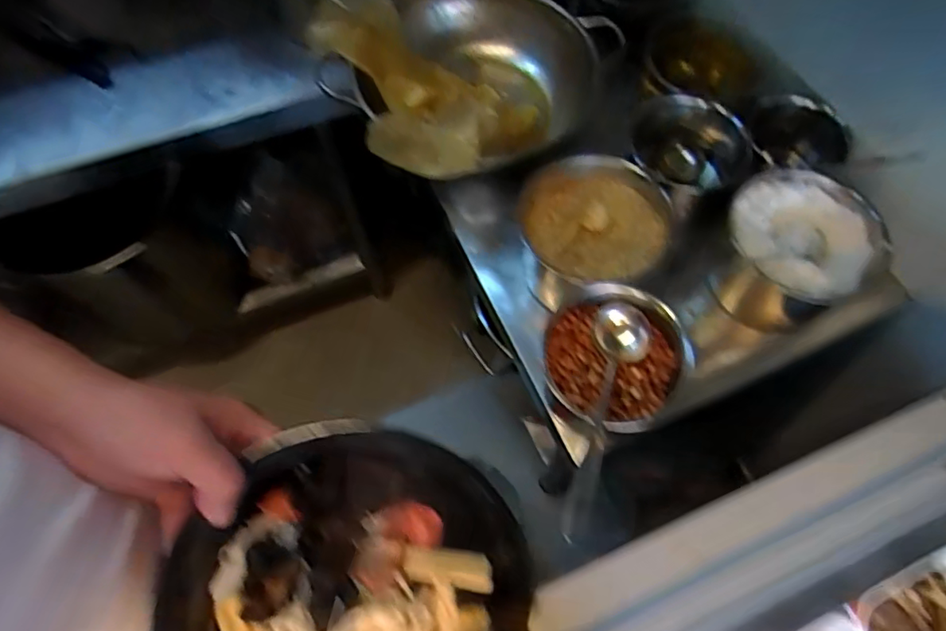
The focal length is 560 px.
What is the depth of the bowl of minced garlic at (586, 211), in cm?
68.4
